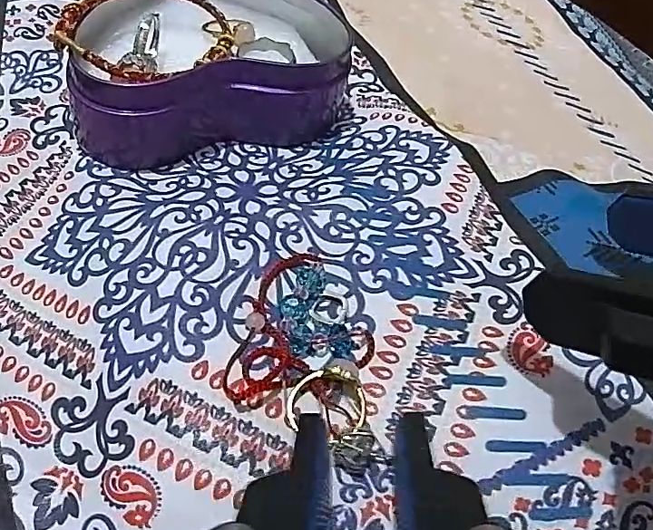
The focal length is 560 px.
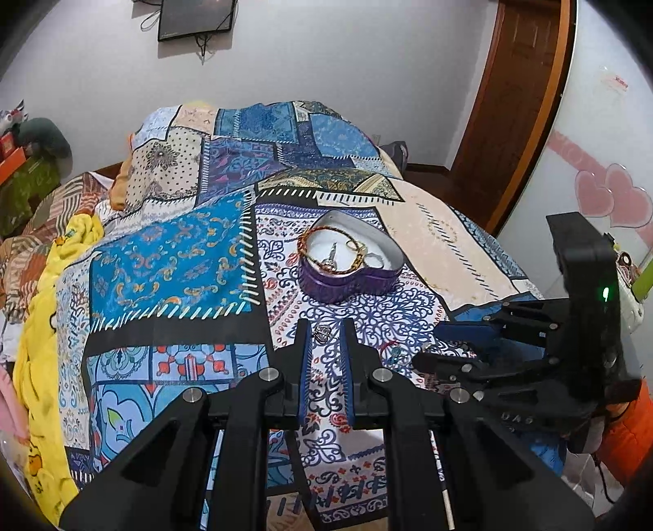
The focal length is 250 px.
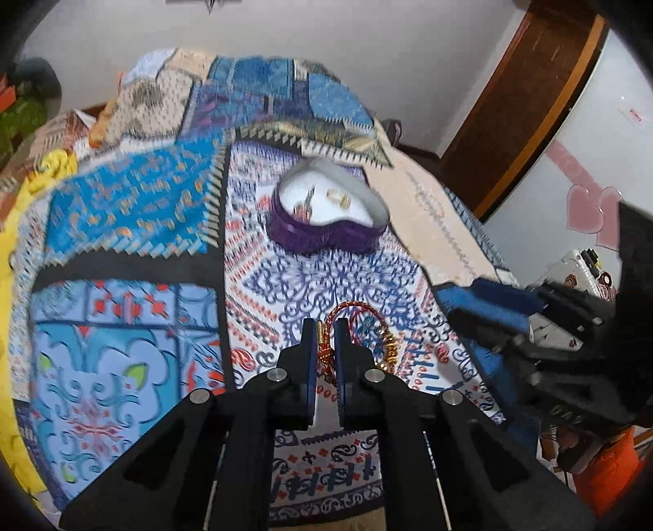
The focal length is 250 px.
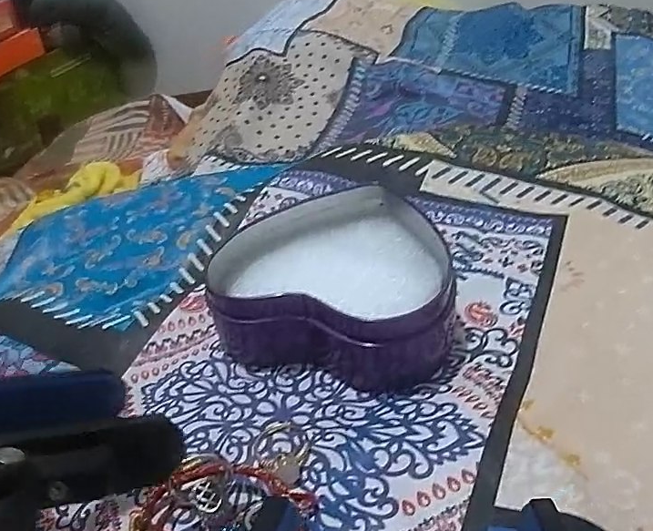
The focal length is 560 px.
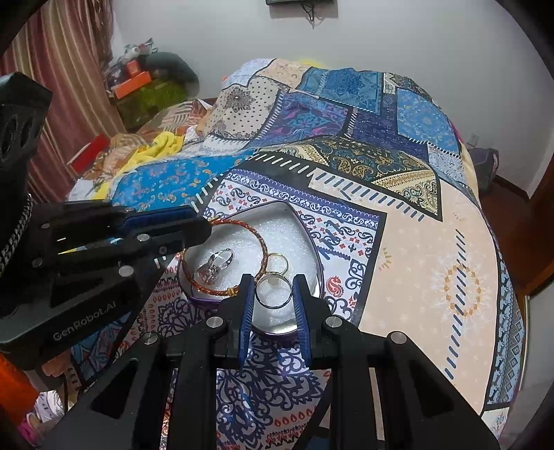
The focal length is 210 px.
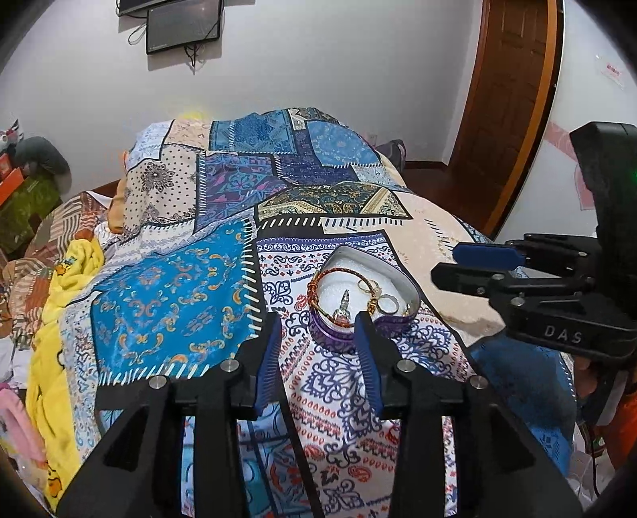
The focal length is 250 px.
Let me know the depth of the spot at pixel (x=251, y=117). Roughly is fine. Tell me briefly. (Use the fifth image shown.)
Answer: Maybe 495 millimetres.
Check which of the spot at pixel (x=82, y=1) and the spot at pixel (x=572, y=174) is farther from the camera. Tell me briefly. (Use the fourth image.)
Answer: The spot at pixel (x=82, y=1), I'd say.
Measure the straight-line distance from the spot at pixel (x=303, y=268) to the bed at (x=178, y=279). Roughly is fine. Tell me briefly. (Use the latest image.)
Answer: Close to 139 millimetres.
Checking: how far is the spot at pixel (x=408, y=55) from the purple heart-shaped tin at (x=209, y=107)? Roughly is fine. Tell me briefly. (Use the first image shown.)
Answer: Around 119 millimetres.
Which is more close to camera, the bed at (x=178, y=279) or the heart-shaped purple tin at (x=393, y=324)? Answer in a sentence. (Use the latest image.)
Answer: The nearer one is the heart-shaped purple tin.
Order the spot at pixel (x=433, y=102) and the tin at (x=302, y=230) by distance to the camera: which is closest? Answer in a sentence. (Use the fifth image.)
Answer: It looks like the tin at (x=302, y=230) is nearer.
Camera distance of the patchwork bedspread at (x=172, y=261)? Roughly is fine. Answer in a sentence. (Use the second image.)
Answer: The camera is 229 millimetres from the patchwork bedspread at (x=172, y=261).
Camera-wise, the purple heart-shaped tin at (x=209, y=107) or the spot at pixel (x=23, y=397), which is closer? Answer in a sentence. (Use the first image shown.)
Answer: The spot at pixel (x=23, y=397) is in front.
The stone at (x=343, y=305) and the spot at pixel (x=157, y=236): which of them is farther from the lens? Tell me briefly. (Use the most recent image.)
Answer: Farther: the spot at pixel (x=157, y=236)
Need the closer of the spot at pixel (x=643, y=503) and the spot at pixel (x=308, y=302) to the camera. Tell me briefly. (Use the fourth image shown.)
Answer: The spot at pixel (x=643, y=503), it seems.
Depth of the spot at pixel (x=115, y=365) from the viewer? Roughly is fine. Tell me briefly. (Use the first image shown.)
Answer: Somewhere near 136 millimetres.
